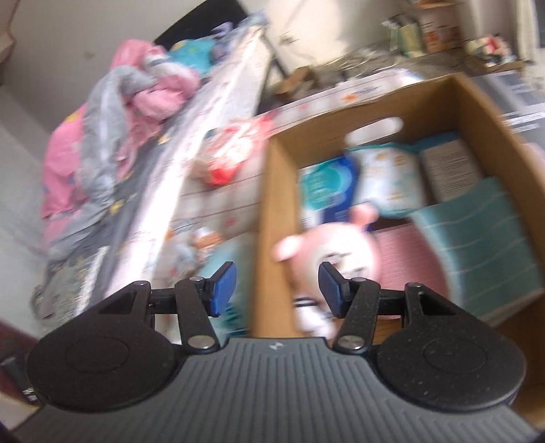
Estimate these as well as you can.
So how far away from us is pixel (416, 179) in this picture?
I'd say 29.3 cm.
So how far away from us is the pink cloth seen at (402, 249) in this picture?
I'd say 25.4 cm.
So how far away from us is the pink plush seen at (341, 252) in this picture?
I'd say 24.2 cm.
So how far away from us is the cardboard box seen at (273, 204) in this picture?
I'd say 29.7 cm.
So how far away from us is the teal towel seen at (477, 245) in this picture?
I'd say 21.4 cm.
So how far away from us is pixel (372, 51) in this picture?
I'd say 144.2 cm.
